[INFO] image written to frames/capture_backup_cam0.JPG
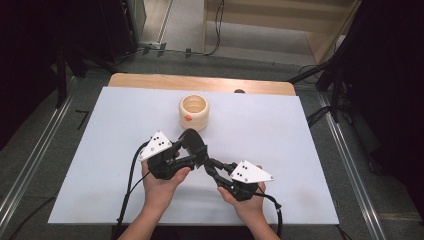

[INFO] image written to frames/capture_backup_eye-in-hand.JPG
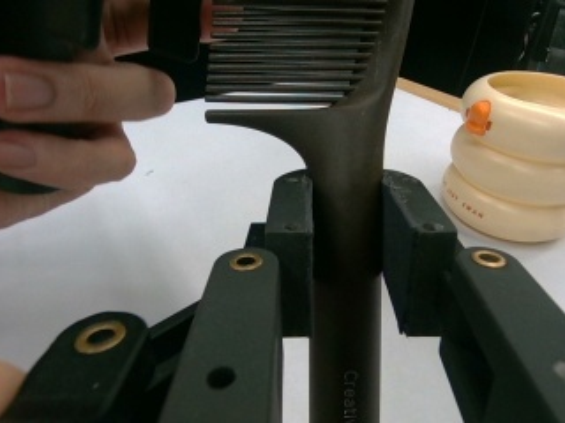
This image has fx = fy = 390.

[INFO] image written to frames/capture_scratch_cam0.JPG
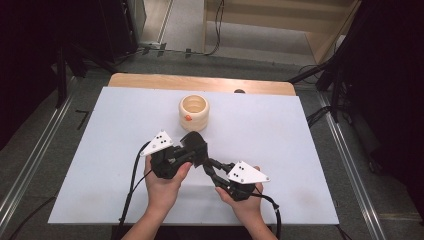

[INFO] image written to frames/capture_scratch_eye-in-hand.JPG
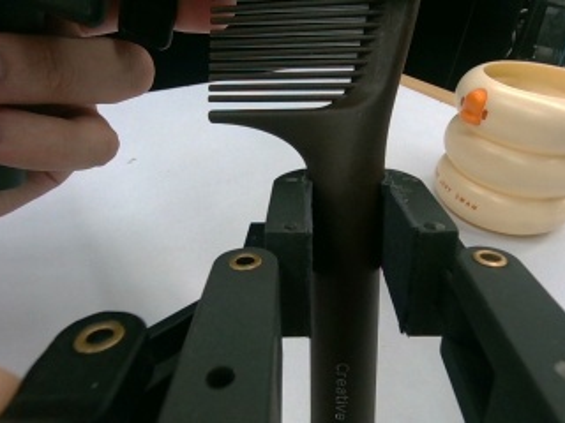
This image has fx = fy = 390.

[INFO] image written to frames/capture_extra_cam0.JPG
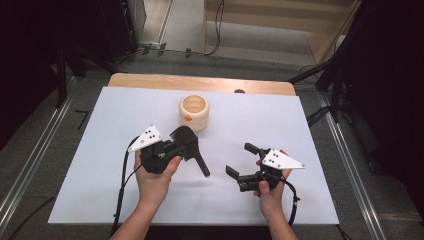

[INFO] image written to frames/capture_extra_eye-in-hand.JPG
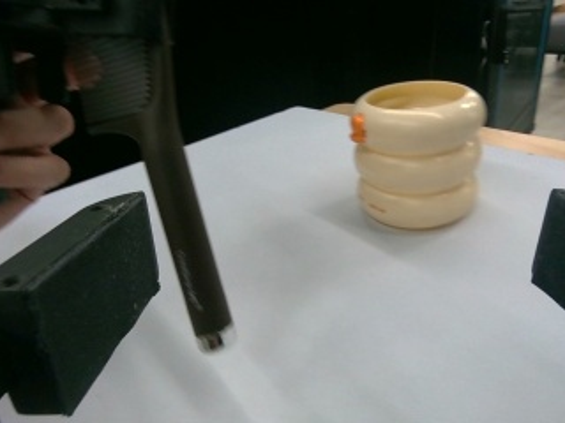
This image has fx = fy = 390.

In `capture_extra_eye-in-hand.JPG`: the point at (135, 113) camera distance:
6.5 inches.
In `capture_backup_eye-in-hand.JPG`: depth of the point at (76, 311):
9.0 inches.
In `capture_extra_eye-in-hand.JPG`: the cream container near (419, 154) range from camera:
10.5 inches.
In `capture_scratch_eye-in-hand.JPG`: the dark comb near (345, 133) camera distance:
3.4 inches.
